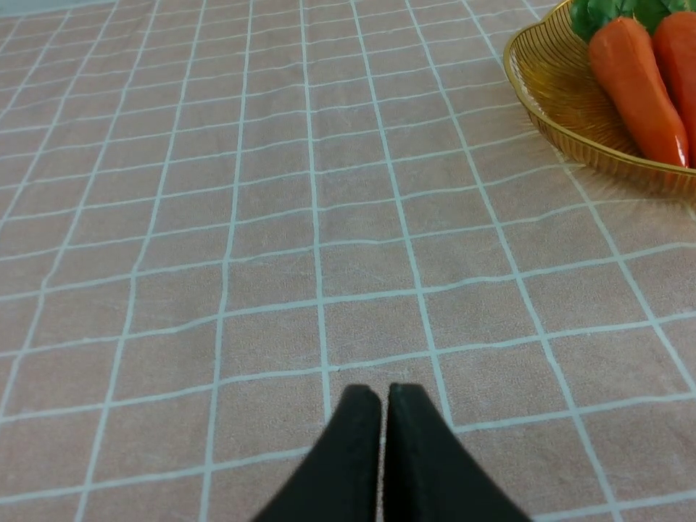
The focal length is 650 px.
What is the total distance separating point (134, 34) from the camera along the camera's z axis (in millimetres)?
590

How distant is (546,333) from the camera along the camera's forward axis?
0.282 m

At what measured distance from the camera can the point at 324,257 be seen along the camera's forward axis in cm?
34.0

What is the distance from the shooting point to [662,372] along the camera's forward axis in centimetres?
25.9

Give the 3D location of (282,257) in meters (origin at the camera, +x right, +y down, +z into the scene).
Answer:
(-0.034, -0.002, 0.344)

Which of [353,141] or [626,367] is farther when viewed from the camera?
[353,141]

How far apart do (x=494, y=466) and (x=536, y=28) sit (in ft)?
0.980

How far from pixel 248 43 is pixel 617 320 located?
1.298 ft

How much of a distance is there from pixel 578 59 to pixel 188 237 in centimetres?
27.7

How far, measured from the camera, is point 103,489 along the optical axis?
254 millimetres

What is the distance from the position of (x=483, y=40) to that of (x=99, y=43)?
32.9 cm

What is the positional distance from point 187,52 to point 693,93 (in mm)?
384

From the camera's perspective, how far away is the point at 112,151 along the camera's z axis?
446 mm

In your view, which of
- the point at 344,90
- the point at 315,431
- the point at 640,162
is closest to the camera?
the point at 315,431

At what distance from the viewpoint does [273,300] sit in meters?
0.320

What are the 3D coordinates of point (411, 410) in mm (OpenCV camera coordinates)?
(10, 24, 102)

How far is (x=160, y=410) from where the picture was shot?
0.279 metres

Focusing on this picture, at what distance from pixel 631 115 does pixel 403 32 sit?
23.2cm

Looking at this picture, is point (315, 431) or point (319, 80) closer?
point (315, 431)

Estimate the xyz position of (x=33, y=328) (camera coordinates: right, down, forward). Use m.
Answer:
(-0.153, 0.033, 0.326)

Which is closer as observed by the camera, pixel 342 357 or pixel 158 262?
pixel 342 357

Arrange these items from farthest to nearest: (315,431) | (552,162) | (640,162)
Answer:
(552,162)
(640,162)
(315,431)

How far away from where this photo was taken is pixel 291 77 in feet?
1.638
